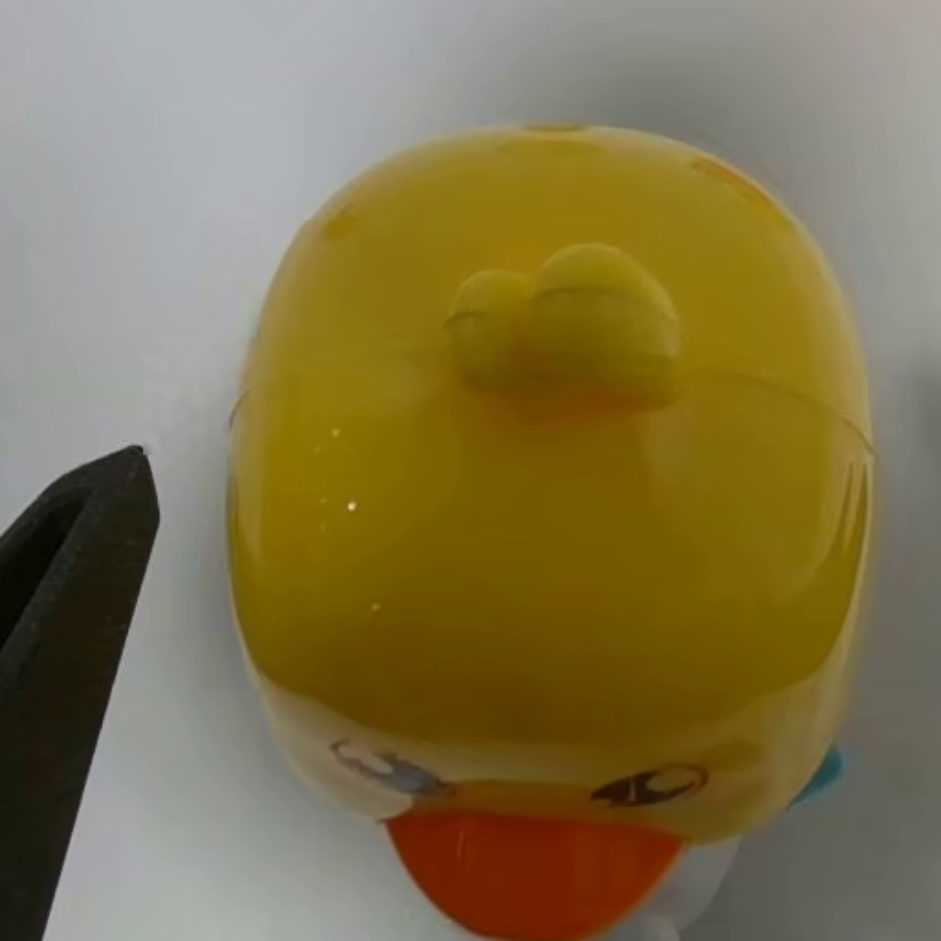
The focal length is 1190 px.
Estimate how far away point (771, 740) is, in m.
0.080
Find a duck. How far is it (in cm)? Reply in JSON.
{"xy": [551, 509], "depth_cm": 7.0}
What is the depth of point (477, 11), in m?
0.212
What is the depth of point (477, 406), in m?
0.069
